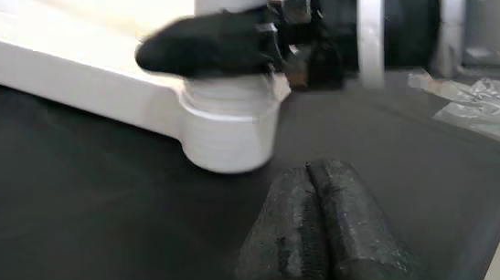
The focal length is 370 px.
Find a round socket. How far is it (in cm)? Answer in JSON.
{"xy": [229, 128], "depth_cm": 22.3}
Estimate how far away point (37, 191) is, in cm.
22.0
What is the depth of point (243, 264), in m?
0.065
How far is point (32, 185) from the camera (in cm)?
22.3
